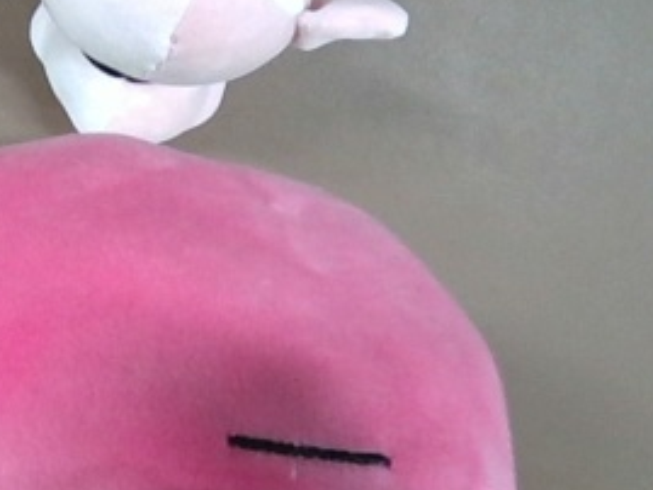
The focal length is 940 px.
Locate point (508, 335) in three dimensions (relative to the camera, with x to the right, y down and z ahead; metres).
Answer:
(0.106, 0.055, 0.569)

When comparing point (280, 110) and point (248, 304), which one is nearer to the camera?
point (248, 304)

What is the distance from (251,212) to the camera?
0.196 meters

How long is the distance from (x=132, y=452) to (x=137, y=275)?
3.5 centimetres

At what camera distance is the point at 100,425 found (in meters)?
0.164

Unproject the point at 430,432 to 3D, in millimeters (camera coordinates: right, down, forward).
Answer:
(19, 36, 179)

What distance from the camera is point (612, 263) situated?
580 millimetres

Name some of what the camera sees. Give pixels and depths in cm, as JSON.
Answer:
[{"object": "toy", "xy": [144, 362], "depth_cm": 17.0}]

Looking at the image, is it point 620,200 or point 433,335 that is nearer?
point 433,335

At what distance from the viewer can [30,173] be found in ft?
0.635

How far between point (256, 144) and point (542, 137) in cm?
16.4

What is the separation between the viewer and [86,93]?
0.415 meters

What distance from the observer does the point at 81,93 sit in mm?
417

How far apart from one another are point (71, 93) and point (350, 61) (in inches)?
6.08

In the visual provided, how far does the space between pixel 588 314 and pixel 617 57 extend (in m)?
0.148

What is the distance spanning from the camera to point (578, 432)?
1.965ft

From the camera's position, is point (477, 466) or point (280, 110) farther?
point (280, 110)

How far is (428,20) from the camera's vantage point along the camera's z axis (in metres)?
0.514
